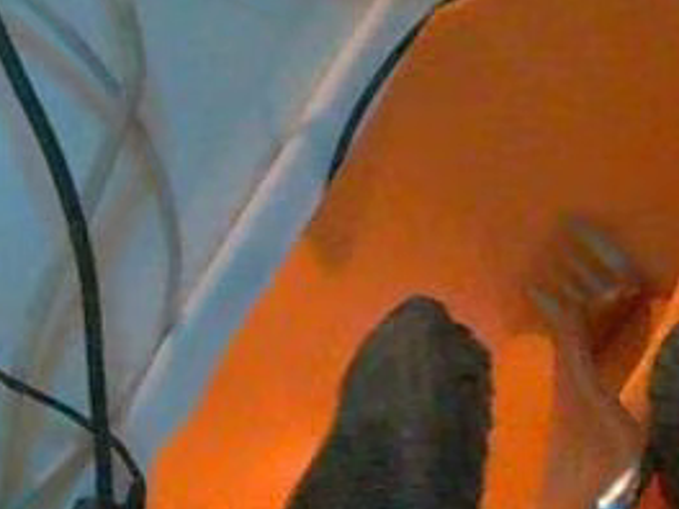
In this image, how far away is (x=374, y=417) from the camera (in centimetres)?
8.1

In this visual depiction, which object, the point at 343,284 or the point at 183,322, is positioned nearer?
the point at 343,284

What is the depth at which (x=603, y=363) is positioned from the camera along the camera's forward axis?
240 mm

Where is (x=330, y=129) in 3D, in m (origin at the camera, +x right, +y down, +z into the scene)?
(-0.004, -0.061, 0.528)

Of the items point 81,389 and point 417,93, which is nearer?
point 417,93

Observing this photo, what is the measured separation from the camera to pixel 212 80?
1.691ft

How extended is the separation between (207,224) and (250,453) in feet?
0.804

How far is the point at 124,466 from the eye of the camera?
48.0 cm

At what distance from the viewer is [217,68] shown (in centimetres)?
51.7

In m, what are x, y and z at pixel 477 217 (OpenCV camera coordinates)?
(0.038, -0.010, 0.289)

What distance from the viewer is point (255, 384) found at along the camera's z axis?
0.297 metres

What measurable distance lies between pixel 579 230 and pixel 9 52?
248mm

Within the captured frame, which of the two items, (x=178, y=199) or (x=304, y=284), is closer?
(x=304, y=284)

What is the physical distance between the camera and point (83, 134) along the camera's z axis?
0.486m

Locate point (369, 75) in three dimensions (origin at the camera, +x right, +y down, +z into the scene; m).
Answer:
(0.016, -0.089, 0.534)

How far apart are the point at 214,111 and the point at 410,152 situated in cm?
23.2

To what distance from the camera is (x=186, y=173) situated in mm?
511

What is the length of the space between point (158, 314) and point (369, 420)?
0.434 m

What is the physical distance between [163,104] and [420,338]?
0.429 m

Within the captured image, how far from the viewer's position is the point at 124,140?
0.495 meters
